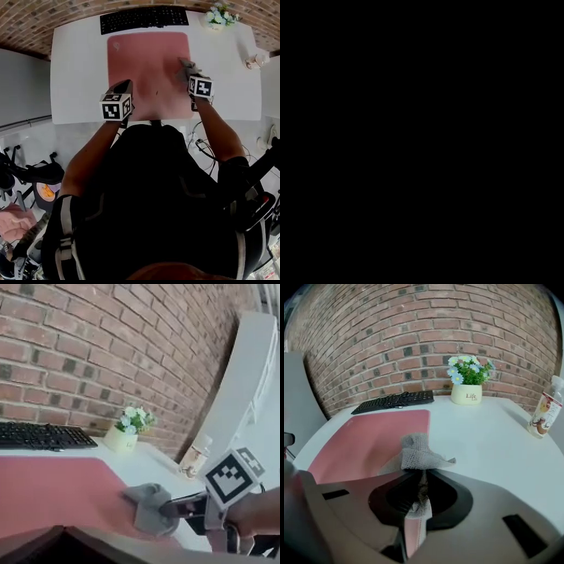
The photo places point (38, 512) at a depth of 187 mm.
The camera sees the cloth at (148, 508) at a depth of 319 mm.
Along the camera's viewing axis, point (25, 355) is 356 mm out.
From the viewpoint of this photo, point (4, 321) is 283 mm away.
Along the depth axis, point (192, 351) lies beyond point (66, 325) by 549 mm.
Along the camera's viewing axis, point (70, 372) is 483 mm out.
